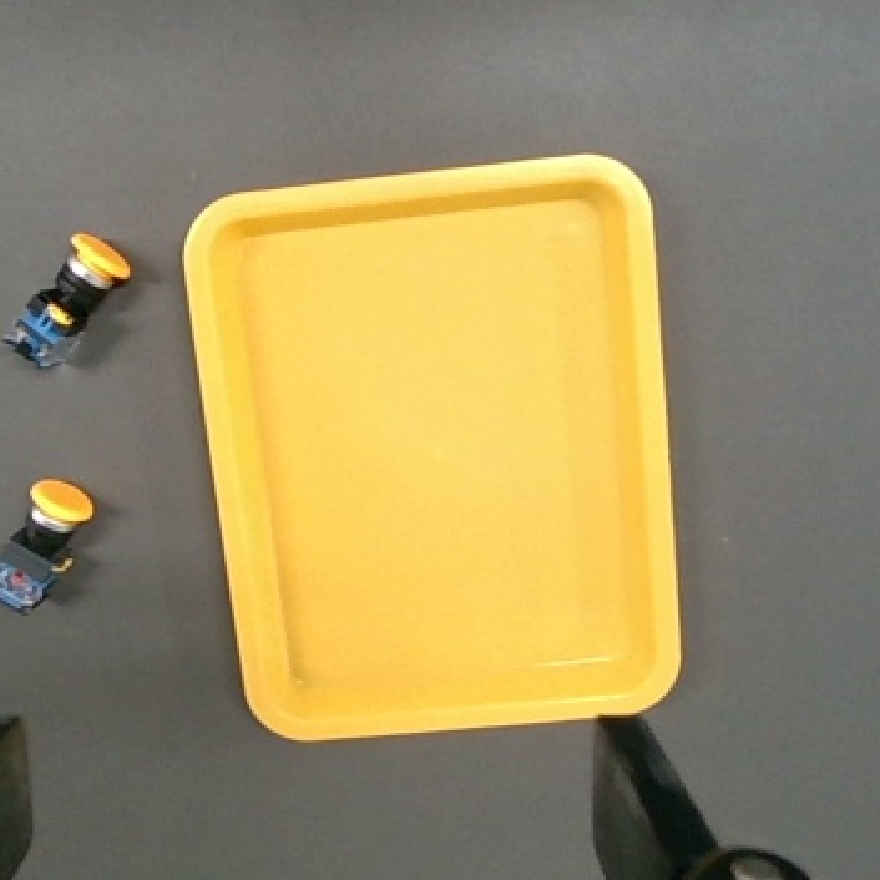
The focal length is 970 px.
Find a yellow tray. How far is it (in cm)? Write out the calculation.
Pixel: (430, 444)
Endpoints: (411, 175), (472, 728)
Size in pixels = √((472 − 411)² + (728 − 175)²) = 556 px
Physical size ≈ 33.2 cm
Depth = focal length × physical size ÷ size in pixels = 970 × 33.2 ÷ 556 = 57.9 cm
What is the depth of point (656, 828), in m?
0.115
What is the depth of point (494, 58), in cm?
55.6
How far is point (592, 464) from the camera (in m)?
0.589
